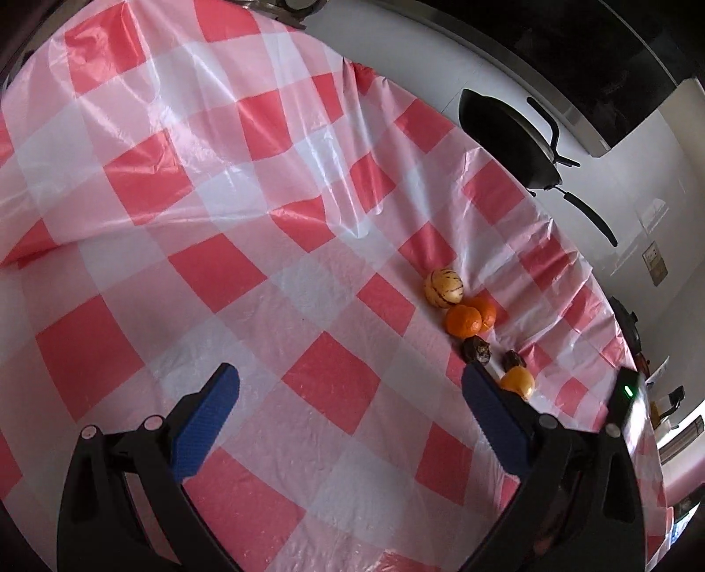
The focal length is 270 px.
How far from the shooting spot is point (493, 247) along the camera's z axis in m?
0.287

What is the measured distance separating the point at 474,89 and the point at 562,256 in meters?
0.708

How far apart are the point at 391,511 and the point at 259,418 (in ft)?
0.328

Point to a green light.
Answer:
(628,391)

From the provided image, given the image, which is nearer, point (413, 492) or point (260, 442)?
point (260, 442)

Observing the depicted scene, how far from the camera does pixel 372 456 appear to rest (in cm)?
14.7

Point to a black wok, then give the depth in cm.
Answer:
(507, 141), 40.9 cm

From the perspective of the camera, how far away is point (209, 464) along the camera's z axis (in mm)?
96

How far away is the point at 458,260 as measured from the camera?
0.310 metres

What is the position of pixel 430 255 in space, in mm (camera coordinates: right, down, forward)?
(95, -42, 318)

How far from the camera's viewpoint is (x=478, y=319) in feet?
0.889

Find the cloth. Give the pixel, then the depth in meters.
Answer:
(220, 185), 0.185 meters

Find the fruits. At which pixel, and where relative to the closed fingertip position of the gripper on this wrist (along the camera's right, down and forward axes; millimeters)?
[463, 320], offset (117, -3, 136)

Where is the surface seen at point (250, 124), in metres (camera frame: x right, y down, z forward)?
(-0.078, -0.128, 0.170)

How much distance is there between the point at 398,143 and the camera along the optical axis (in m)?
0.279

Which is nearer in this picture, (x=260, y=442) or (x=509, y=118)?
(x=260, y=442)

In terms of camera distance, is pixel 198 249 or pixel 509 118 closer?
pixel 198 249

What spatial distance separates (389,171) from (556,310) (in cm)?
27.1

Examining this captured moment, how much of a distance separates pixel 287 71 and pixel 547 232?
317 mm

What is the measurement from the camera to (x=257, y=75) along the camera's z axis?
152 millimetres

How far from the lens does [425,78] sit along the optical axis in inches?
25.84
